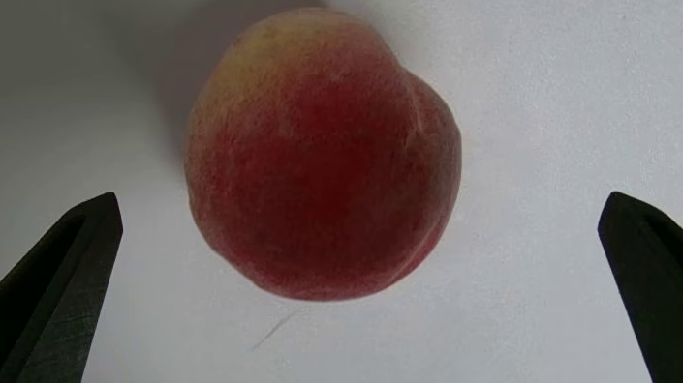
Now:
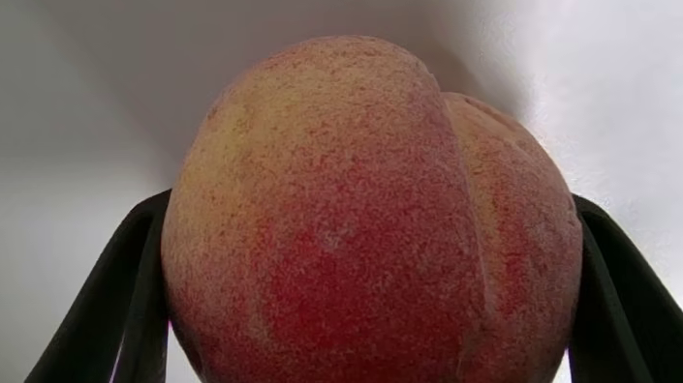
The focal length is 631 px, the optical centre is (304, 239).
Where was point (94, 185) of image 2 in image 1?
[98, 148]
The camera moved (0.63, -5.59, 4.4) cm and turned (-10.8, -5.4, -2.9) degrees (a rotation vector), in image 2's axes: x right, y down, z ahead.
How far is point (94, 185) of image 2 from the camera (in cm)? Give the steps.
In image 1: (98, 148)
Lens distortion: small
Without the rotation = (98, 148) rotated by (10.8, 5.4, 2.9) degrees = (162, 16)
Shift in y = 16 - 185 = -169 px
Pixels from centre = 16 - 239 = -223 px
Depth = (focal length × move down - pixels from centre × move ahead) / shift = (631 × (-5.59) - (-223) × 4.4) / (-169) = (-3527.29 - (-981.2)) / (-169) = -2546.09 / (-169) = 15.1 cm
